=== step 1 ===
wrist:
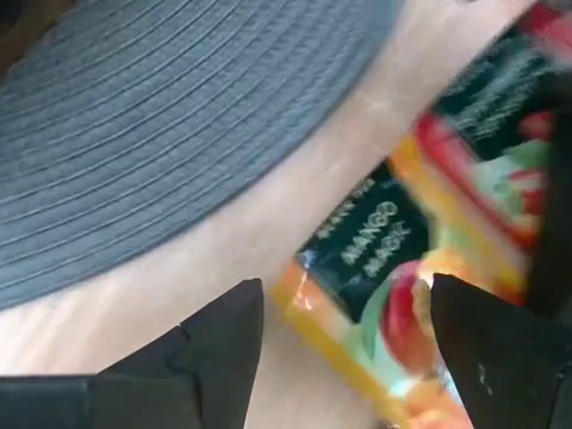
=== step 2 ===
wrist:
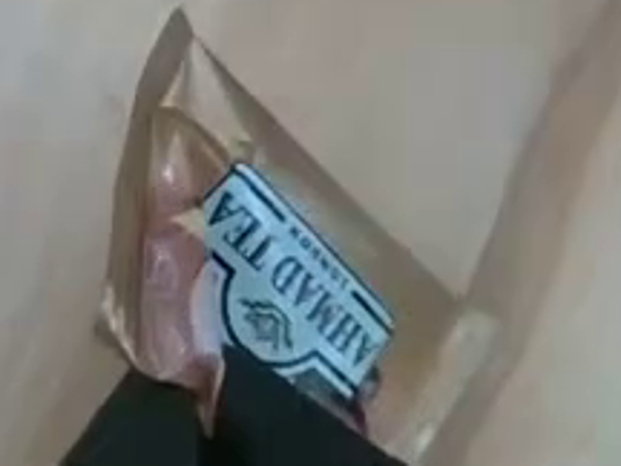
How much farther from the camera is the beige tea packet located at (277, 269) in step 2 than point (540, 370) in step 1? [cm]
4.9 centimetres
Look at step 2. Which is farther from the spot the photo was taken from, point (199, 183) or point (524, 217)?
point (524, 217)
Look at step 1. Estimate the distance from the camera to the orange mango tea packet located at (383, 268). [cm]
10.9 centimetres
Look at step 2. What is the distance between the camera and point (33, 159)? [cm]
12.1 centimetres
